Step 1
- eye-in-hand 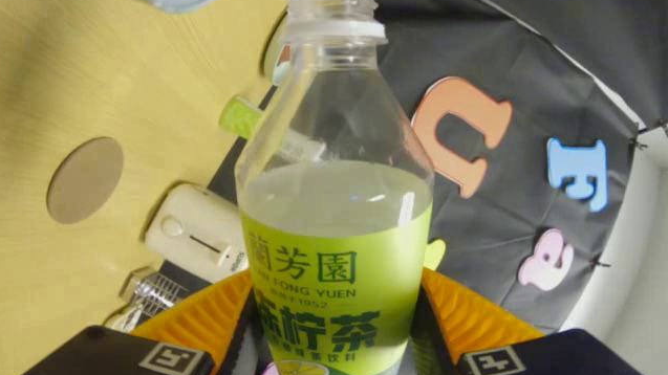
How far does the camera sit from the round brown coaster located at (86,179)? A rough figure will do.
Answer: It's roughly 12 inches from the lens.
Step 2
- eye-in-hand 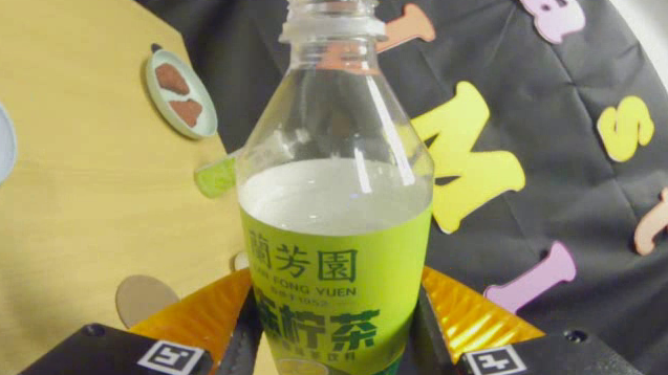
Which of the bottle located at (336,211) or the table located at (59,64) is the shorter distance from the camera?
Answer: The bottle is in front.
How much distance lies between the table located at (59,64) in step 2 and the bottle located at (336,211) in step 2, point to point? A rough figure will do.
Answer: Estimated: 20 inches.
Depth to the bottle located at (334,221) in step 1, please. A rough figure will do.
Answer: The camera is 4 inches from the bottle located at (334,221) in step 1.
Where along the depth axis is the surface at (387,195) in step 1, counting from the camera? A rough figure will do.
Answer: Around 4 inches.
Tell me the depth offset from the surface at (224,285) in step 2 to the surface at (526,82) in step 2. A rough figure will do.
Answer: Looks like 25 inches.
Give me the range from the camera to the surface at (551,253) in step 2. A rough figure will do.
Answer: I'd estimate 30 inches.
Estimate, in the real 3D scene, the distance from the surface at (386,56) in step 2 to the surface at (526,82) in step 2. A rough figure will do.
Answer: approx 16 inches
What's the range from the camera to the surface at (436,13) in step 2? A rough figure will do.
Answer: Around 29 inches.
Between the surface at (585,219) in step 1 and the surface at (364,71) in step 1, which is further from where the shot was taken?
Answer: The surface at (585,219) in step 1 is deeper.
